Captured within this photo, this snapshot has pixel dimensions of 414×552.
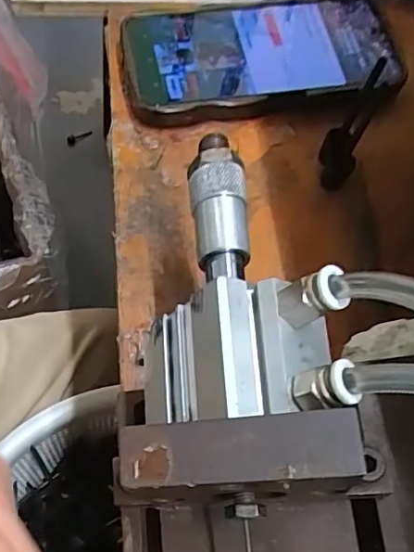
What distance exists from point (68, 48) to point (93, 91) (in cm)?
12.5

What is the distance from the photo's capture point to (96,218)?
50.66 inches

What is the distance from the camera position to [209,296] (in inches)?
7.49

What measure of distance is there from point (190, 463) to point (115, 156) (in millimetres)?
222

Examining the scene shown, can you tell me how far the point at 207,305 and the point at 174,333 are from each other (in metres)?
0.022

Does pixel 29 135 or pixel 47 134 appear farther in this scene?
pixel 47 134

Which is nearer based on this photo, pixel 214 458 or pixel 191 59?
pixel 214 458

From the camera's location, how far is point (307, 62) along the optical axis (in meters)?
0.381

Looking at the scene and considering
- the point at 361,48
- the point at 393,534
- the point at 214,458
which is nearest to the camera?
the point at 214,458

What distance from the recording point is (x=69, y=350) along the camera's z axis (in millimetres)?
446

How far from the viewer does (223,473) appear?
0.490 ft

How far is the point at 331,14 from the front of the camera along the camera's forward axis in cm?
39.4

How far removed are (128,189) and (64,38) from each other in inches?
37.56

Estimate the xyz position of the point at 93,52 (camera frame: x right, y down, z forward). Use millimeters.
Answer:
(-248, -448, 1194)

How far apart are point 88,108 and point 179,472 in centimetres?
127.0

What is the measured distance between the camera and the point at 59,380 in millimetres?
433

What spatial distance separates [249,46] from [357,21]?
72mm

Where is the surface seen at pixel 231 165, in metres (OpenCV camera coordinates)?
(0.008, -0.043, 0.240)

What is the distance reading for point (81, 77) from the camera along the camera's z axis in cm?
126.3

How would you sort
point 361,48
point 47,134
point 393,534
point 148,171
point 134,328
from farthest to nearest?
point 47,134 > point 361,48 > point 148,171 > point 134,328 > point 393,534

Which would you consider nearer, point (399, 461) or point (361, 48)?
point (399, 461)

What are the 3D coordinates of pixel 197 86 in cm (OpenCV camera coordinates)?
(-1.0, -10.8, 35.2)

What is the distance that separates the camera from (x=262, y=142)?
0.350 m
